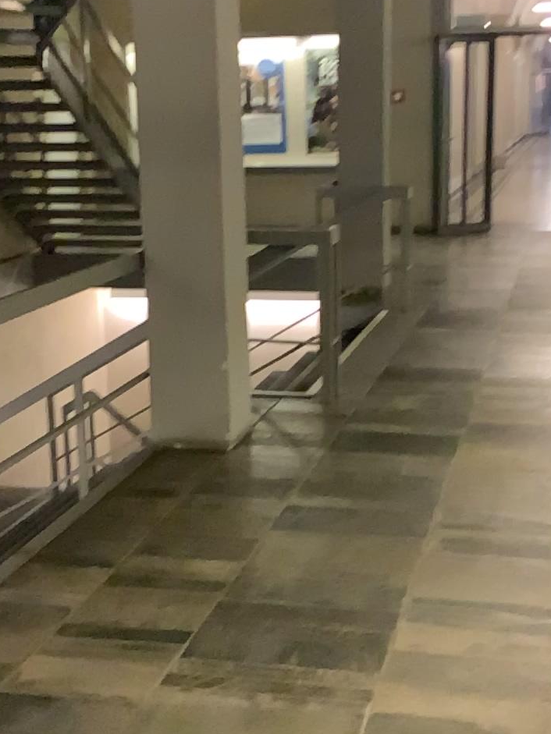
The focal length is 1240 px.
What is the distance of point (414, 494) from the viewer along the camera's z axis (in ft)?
15.5

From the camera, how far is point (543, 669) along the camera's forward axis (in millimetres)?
3372

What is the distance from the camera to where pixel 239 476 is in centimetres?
492

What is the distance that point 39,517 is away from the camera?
4.60m

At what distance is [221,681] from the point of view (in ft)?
11.0

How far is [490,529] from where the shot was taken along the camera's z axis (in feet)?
14.4

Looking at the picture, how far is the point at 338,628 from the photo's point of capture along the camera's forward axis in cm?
366
